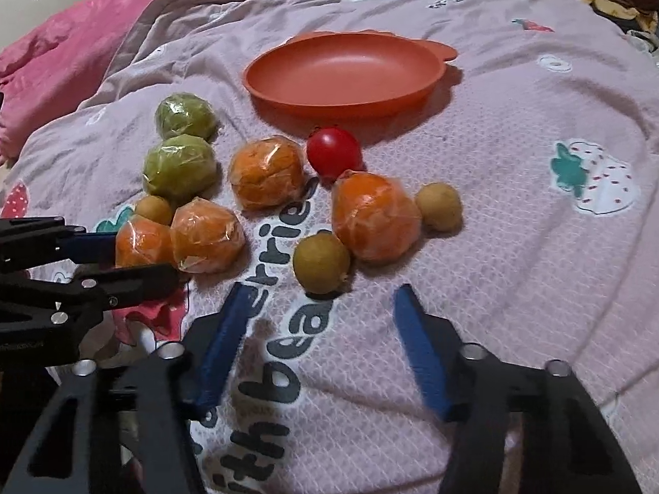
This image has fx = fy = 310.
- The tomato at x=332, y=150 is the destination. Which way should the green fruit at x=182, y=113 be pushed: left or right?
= right
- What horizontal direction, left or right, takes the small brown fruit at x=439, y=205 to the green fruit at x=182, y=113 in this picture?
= left
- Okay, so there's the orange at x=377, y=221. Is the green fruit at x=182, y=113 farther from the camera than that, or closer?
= farther
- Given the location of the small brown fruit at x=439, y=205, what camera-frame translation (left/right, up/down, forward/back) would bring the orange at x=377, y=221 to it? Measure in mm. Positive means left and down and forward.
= [-32, -7, +13]
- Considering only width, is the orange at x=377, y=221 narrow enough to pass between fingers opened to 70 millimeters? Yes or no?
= Yes
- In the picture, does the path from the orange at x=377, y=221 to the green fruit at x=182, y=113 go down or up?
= up
